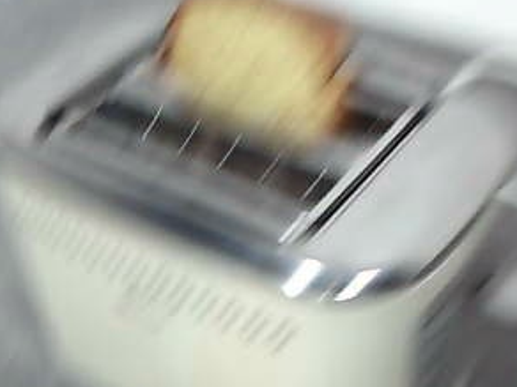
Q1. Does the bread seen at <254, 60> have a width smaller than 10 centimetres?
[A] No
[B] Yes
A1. [B] Yes

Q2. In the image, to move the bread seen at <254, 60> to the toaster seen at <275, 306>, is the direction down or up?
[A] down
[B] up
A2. [A] down

